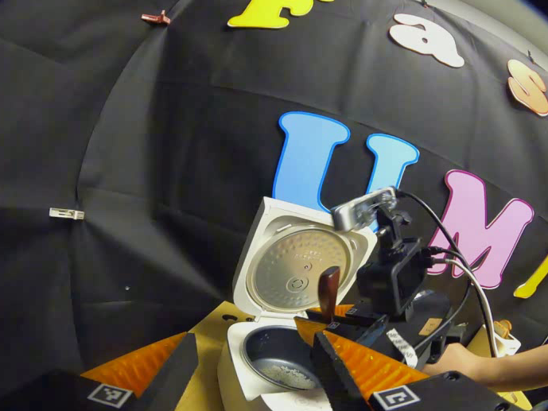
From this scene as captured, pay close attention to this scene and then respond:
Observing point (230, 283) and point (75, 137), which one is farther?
point (230, 283)

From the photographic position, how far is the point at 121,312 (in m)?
0.620

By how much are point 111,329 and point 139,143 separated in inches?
25.43

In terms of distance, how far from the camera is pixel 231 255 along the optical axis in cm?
66.1

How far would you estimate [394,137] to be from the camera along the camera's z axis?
532 mm

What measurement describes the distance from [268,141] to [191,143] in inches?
7.82

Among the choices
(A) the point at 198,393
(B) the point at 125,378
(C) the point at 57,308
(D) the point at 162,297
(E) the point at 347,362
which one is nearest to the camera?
(B) the point at 125,378

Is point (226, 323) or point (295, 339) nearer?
point (295, 339)

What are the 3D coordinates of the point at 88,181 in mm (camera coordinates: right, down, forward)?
(-452, -76, 503)

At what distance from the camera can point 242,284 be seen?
41.5 centimetres

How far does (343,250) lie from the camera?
1.499 feet

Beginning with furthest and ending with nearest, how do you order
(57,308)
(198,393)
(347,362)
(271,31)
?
(271,31) → (57,308) → (198,393) → (347,362)

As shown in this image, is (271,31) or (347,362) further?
(271,31)

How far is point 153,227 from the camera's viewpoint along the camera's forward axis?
65.7cm

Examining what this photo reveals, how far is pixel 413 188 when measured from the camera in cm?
54.2

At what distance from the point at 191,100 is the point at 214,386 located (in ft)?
2.461

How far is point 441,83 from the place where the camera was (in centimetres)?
48.9

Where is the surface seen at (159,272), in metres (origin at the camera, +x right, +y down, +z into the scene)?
(-0.339, 0.222, 0.674)

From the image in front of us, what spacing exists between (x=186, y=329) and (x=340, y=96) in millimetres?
913

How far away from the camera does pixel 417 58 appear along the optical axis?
49.5cm

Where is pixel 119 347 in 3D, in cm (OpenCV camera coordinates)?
(-50.8, 52.7, 60.2)

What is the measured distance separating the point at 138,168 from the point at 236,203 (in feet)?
0.947

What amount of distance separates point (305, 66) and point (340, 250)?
0.498m
